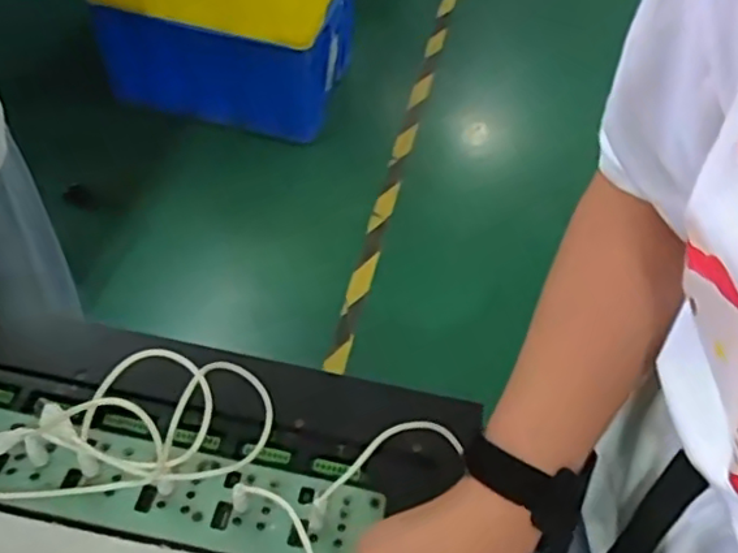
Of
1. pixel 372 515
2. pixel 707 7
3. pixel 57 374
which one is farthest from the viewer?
pixel 57 374

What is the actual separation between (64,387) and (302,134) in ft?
4.698

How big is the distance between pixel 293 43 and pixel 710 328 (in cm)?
152.0

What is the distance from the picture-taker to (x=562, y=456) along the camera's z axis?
0.385 meters

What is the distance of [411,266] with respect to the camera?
1619mm

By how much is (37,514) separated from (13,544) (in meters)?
0.024

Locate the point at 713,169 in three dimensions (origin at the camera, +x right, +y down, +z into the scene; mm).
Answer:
(129, -40, 265)

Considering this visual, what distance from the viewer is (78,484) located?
1.571 ft

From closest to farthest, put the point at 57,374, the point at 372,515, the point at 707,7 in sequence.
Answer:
the point at 707,7 < the point at 372,515 < the point at 57,374

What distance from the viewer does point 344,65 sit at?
191.0 cm

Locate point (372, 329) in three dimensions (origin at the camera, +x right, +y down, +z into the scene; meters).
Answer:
(0.009, 0.106, 1.481)

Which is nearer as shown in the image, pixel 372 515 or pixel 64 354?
pixel 372 515

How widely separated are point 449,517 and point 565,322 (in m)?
0.120

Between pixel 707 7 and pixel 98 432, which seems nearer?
pixel 707 7

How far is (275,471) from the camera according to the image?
0.492m

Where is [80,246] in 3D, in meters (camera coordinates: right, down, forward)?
(-0.668, -0.073, 1.698)

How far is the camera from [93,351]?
1.792 ft

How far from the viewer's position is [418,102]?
6.388 feet

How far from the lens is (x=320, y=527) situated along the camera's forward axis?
474 mm

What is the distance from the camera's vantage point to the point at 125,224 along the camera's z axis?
174.4 cm

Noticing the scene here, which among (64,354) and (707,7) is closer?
(707,7)

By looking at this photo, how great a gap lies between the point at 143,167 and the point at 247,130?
27.1 cm

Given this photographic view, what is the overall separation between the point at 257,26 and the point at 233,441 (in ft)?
4.332
